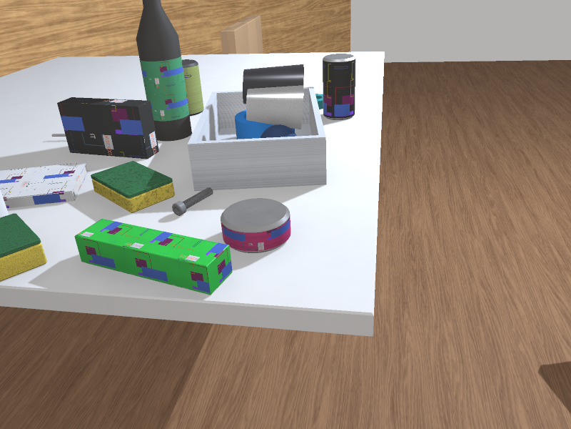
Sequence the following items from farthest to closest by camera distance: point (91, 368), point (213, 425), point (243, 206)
point (91, 368), point (213, 425), point (243, 206)

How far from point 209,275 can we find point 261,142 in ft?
0.891

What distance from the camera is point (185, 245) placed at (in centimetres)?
55.2

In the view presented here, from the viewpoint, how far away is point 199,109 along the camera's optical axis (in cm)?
112.6

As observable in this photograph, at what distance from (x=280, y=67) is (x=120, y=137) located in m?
0.307

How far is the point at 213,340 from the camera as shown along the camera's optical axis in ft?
4.988

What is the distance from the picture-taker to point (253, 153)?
0.739 m

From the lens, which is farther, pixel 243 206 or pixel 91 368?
pixel 91 368

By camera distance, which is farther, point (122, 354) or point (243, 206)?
point (122, 354)

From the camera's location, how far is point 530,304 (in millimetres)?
1595

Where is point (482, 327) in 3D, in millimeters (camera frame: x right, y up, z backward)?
(589, -338, -1512)

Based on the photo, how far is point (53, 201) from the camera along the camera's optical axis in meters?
0.751

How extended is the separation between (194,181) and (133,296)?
0.261 metres

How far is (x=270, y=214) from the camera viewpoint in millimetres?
610

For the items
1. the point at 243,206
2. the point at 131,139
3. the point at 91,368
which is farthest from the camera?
the point at 91,368

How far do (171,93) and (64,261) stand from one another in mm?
439

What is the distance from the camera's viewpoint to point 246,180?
0.759 meters

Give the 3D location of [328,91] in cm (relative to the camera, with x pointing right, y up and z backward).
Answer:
(8.7, 24.8, -101.9)

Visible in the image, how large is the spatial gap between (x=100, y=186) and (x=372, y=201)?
0.401 metres

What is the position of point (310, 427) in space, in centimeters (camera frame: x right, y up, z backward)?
(6.0, -51.6, -122.9)

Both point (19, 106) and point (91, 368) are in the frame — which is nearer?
point (19, 106)

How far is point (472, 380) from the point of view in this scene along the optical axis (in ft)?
4.382

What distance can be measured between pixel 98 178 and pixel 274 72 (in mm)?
351
